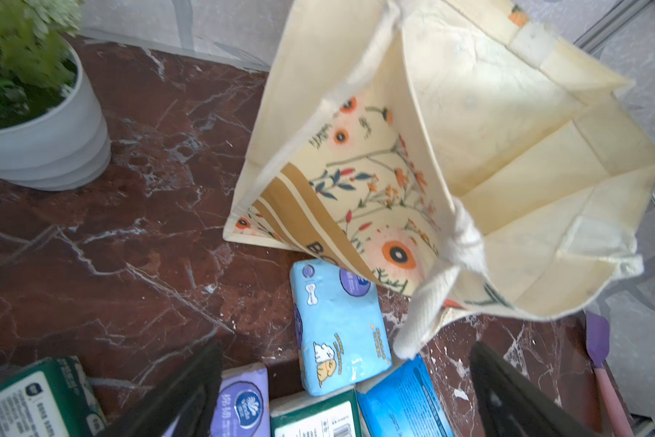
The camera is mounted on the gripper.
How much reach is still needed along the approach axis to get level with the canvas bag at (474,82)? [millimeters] 250 mm
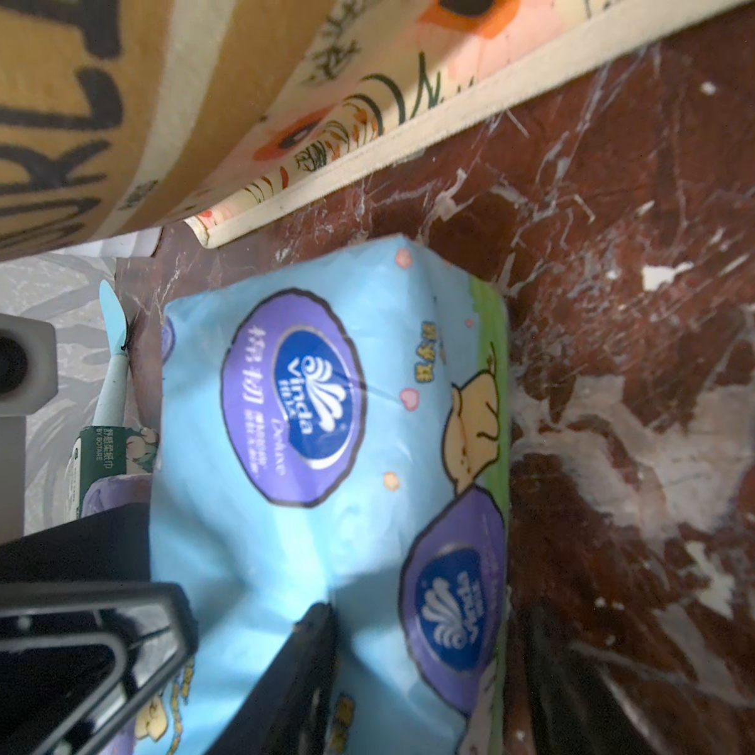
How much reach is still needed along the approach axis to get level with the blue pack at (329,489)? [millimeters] 8 mm
